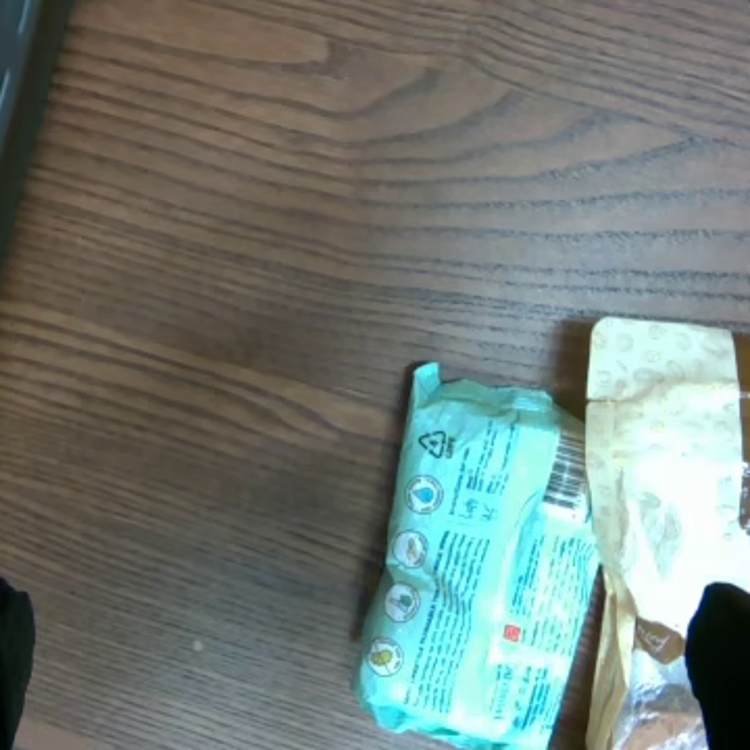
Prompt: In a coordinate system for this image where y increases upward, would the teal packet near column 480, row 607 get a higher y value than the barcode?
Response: no

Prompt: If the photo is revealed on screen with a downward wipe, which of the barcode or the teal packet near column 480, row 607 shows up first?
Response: the barcode

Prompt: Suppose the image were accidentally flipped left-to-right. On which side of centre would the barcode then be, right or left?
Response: left

